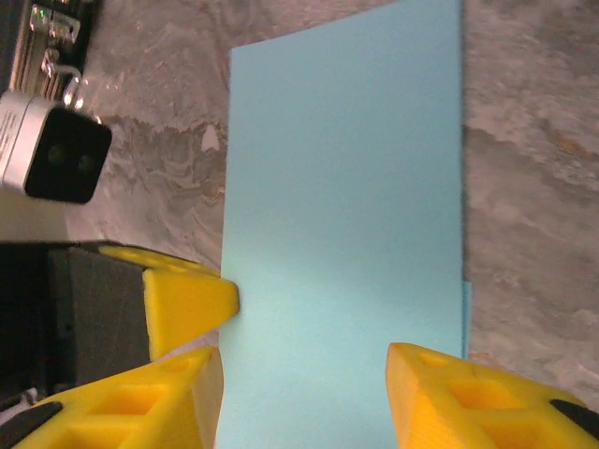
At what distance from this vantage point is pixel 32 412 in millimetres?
62

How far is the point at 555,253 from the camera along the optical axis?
4.28 inches

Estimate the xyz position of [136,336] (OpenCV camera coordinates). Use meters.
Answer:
(-0.063, 0.043, 0.139)

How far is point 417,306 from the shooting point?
5.49 inches

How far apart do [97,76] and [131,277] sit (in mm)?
359

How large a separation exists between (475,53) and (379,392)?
0.13 m

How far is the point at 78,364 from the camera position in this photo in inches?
5.67

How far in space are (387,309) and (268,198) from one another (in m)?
0.09

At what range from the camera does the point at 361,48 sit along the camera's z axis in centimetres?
15.7

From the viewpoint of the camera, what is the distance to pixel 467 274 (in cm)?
12.7

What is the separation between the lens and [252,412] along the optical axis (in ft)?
0.69

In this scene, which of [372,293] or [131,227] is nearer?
[372,293]

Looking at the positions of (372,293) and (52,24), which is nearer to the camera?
(372,293)

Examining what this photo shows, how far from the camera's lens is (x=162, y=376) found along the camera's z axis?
0.07 metres

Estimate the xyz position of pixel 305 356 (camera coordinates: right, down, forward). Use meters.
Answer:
(0.002, 0.065, 0.180)

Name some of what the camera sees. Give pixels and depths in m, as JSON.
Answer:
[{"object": "paper", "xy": [346, 187], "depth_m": 0.163}]

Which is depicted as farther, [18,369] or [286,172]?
[286,172]

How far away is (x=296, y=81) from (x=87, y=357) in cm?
15.5
